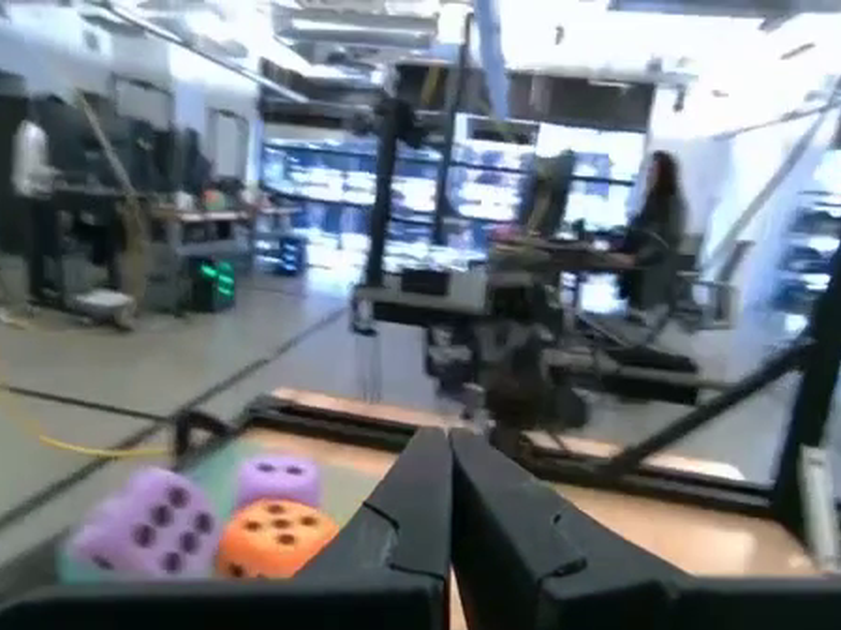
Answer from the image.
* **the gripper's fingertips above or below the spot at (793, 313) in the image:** below
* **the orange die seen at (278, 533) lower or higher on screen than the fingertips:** lower
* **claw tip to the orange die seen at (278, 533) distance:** 39.6 centimeters
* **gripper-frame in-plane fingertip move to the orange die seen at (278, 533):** left by 9.8 centimeters, down by 24.4 centimeters
